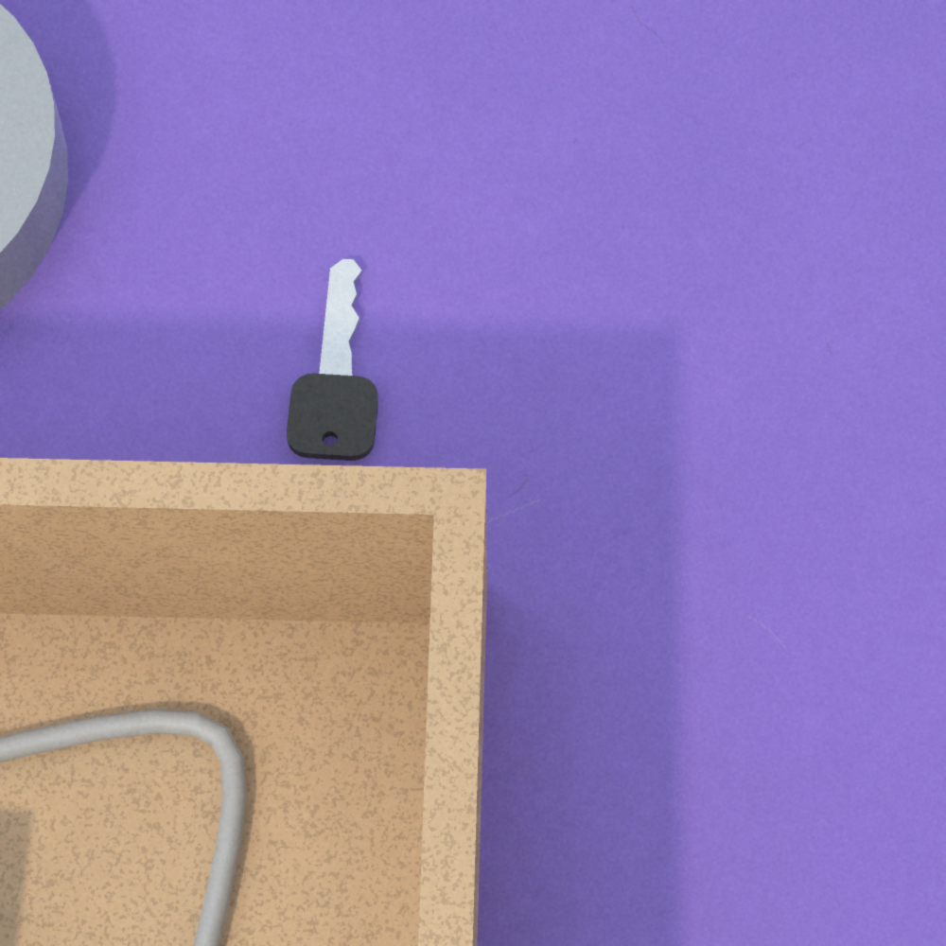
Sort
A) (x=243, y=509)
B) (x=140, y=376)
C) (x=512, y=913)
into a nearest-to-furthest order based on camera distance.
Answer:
(x=243, y=509) → (x=512, y=913) → (x=140, y=376)

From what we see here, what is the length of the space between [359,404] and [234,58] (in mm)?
111

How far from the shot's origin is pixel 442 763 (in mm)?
586

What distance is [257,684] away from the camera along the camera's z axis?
2.196 ft

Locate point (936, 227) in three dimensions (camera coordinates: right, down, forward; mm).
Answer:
(123, -65, 721)

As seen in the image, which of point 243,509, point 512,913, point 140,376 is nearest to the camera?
point 243,509

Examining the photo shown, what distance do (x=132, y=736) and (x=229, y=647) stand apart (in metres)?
0.032

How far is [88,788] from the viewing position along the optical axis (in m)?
0.659

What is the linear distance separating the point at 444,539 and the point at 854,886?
0.448 ft

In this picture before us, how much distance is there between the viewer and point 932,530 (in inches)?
27.05

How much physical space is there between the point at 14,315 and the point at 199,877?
161mm

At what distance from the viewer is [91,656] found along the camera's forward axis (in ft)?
2.206

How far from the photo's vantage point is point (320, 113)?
2.415 feet

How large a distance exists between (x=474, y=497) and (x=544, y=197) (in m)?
0.141

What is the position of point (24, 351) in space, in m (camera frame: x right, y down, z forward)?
(-0.117, -0.032, 0.709)

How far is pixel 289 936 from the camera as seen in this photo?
64.5 centimetres

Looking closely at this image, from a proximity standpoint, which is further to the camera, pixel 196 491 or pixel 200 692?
pixel 200 692

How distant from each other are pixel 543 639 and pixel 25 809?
5.25 inches

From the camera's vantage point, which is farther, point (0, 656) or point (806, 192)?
point (806, 192)

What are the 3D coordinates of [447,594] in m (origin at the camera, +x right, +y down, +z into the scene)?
(-0.006, 0.027, 0.601)

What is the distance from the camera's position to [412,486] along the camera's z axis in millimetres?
612

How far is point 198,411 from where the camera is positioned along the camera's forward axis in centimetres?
70.2
